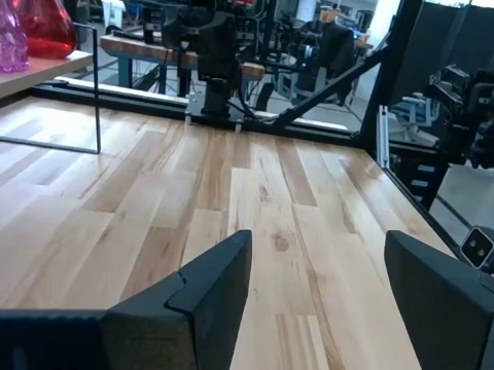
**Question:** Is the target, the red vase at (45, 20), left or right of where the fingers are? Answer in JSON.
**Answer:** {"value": "left"}

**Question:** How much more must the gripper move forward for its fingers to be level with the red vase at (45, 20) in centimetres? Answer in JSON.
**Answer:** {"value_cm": 31.6}

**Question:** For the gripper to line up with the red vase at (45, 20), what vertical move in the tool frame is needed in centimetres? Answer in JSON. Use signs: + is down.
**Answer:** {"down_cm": -10.7}

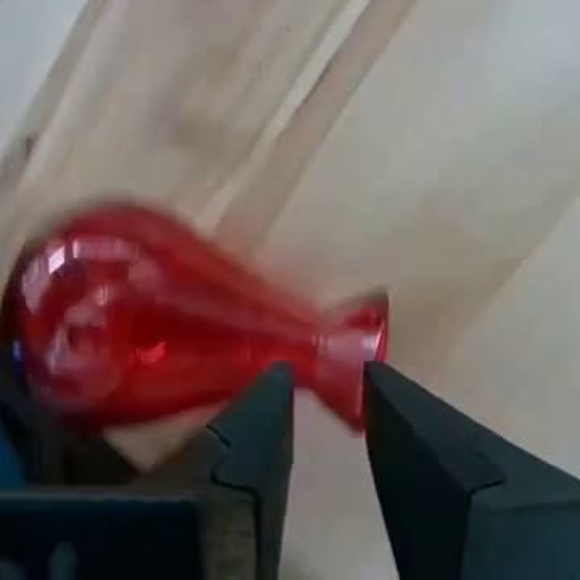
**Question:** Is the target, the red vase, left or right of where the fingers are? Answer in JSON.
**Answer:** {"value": "left"}

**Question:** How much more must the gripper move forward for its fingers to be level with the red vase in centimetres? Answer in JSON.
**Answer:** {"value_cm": 3.4}

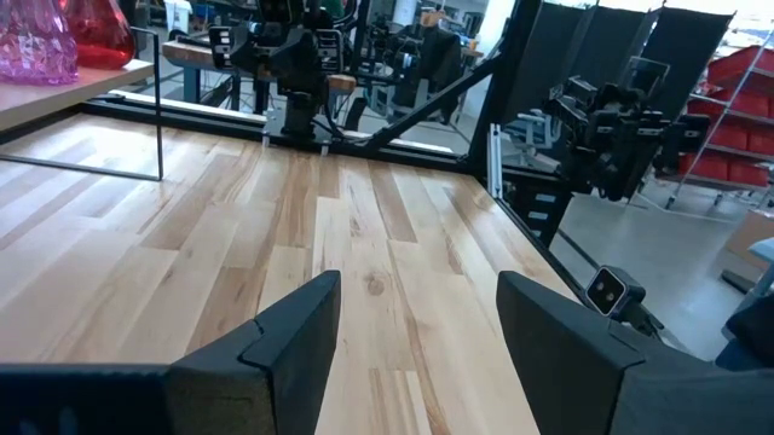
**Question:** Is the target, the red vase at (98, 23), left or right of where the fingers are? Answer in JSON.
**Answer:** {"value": "left"}

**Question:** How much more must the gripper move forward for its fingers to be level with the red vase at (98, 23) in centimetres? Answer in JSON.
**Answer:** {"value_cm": 31.7}

